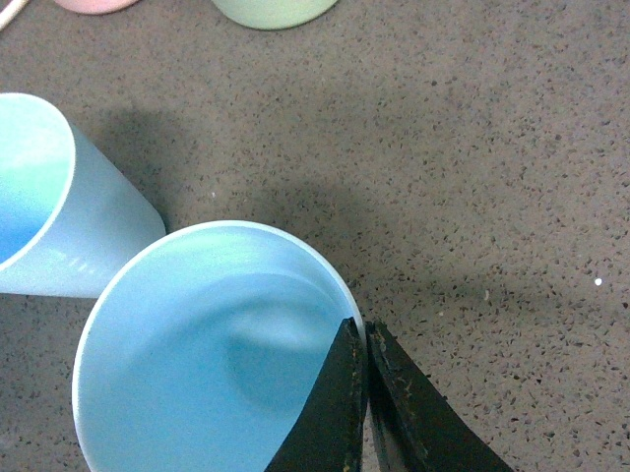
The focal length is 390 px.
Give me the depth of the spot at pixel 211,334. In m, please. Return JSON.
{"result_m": 0.154}
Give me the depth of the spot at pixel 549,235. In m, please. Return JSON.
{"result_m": 0.184}
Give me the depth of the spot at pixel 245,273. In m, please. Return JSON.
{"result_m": 0.143}
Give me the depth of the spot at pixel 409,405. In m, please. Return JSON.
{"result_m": 0.068}
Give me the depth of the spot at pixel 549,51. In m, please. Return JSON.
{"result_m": 0.214}
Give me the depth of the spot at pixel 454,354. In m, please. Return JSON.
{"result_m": 0.175}
